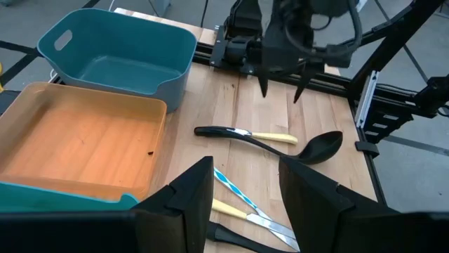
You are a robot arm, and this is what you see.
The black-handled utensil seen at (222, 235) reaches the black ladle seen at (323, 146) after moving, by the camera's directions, 22 cm to the right, 13 cm up and 12 cm forward.
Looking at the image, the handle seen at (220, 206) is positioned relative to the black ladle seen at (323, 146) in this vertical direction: down.
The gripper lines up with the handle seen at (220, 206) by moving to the left.
